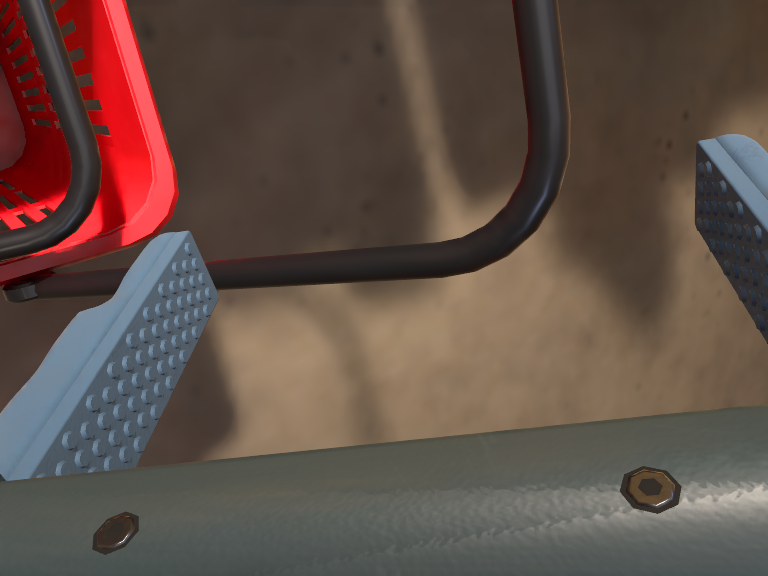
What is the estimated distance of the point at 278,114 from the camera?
100.4cm

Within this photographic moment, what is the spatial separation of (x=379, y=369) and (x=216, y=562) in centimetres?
112.0

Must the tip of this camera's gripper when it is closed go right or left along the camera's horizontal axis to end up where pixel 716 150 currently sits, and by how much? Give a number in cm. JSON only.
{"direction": "right", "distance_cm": 5.3}

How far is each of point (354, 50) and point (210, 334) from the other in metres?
0.490

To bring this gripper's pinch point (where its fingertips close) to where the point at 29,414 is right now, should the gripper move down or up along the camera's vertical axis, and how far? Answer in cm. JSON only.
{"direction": "down", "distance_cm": 3.4}

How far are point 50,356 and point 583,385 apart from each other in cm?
142.5

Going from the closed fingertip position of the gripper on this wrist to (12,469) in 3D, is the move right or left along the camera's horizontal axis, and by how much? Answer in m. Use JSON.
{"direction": "left", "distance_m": 0.066}

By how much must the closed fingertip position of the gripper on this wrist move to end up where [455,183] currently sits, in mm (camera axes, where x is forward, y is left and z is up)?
(1035, -115, 170)

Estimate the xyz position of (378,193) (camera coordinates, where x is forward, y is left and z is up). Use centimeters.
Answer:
(111.3, 0.9, 15.6)

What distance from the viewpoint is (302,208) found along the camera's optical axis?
3.444 ft

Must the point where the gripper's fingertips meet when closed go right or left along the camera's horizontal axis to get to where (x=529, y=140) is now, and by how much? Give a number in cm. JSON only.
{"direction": "right", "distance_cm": 5.0}

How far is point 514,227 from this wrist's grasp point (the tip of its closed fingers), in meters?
0.153

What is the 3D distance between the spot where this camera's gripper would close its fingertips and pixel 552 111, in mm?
146

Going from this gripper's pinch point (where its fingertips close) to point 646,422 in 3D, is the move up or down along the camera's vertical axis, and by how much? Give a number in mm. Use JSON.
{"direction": "down", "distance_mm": 26}

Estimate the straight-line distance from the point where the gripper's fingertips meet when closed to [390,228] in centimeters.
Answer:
98.8

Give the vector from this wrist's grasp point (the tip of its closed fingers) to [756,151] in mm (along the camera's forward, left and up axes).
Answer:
(-27, -58, 12)

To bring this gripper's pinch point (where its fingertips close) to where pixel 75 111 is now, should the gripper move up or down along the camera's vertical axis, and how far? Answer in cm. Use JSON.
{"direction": "up", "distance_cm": 9.3}

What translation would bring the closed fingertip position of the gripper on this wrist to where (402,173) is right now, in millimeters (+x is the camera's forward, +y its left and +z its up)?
(977, -20, 178)

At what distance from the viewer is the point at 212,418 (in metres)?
1.036

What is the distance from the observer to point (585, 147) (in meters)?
1.328
